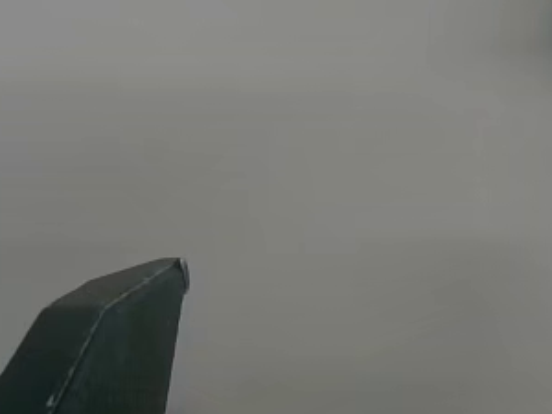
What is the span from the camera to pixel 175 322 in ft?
0.317

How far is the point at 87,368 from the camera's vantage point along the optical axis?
68mm

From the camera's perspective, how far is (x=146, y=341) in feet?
0.276

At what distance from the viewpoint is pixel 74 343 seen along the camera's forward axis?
0.230 ft

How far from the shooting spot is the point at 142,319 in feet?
0.277
